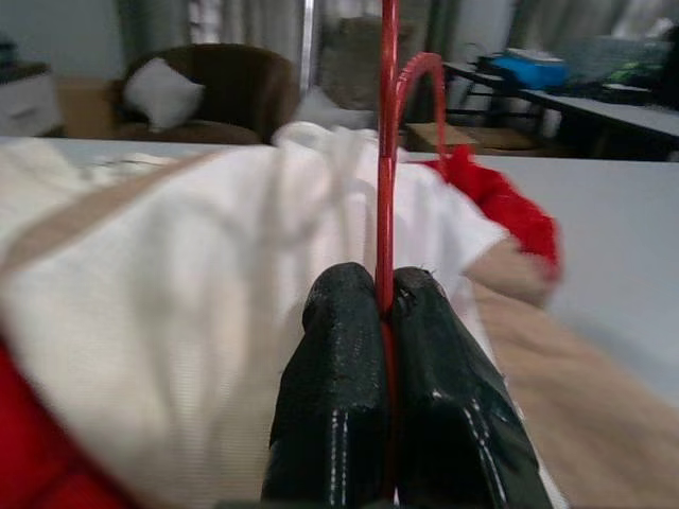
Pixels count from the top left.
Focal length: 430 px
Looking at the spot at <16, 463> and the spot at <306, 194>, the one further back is the spot at <306, 194>.
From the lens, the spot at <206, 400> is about 9.9 cm away.
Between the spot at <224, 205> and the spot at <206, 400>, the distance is 7.0 cm.
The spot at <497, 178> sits 33.4 cm from the camera.
